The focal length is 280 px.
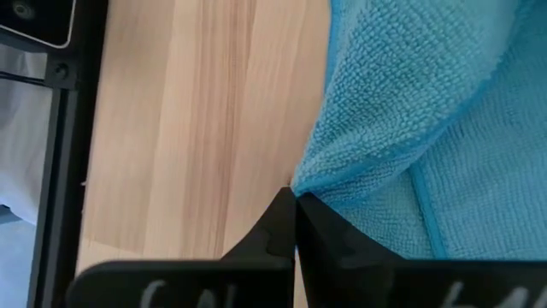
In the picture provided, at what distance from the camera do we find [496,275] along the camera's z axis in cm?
3.5

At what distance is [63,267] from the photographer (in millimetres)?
166

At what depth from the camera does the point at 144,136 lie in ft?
0.50

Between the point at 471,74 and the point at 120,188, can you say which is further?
the point at 120,188

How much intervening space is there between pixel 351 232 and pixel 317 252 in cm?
1.0

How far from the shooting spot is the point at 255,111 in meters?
0.14

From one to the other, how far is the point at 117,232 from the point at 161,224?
30mm

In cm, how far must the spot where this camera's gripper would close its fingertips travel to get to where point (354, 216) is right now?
2.5

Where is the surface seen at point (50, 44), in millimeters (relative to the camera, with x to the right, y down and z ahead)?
(-115, -57, 142)

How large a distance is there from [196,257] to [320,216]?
0.09 m

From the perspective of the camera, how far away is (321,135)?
0.10 m

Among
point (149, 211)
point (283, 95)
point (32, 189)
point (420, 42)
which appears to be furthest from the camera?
point (32, 189)

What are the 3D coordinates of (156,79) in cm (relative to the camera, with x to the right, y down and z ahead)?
(-6.4, -4.0, 15.1)

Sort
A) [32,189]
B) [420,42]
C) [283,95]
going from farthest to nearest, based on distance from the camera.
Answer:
[32,189] → [283,95] → [420,42]

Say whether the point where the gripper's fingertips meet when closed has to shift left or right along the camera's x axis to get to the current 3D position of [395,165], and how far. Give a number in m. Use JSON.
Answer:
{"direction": "right", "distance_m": 0.035}

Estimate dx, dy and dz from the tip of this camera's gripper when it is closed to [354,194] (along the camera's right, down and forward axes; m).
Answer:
(0.021, -0.003, -0.002)

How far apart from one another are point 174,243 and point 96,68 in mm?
112

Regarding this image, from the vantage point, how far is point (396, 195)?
112 millimetres

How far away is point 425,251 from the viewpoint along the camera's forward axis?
0.11 meters

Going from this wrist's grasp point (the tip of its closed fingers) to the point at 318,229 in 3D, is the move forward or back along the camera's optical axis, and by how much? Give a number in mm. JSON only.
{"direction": "back", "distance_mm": 39}

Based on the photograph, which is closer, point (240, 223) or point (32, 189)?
point (240, 223)

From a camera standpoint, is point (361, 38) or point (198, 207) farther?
point (198, 207)

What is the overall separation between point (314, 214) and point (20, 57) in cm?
21.4

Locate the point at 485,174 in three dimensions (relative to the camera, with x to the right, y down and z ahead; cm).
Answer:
(8.1, 0.8, 10.5)

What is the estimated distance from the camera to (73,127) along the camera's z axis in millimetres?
163

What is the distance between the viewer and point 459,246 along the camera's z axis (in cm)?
10.7

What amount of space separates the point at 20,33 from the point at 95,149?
65 mm
